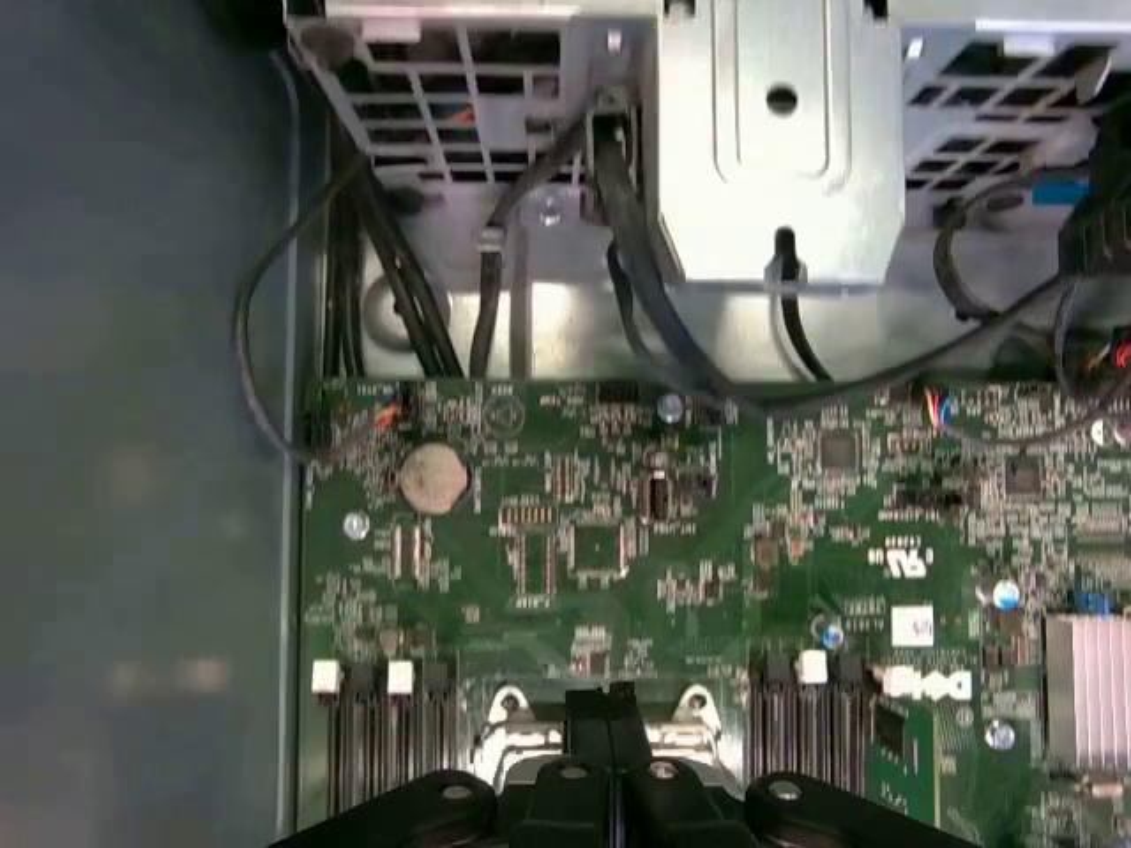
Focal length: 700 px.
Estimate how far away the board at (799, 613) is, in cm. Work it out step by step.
Physical size ≈ 24.2 cm
Edge pixels: (299, 604), (1112, 619)
Size in pixels = √((1112 − 299)² + (619 − 604)²) = 813 px
Distance from the camera = focal length × physical size ÷ size in pixels = 700 × 24.2 ÷ 813 = 20.8 cm
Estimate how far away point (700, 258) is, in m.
0.13
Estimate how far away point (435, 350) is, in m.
0.22
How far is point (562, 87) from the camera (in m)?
0.16
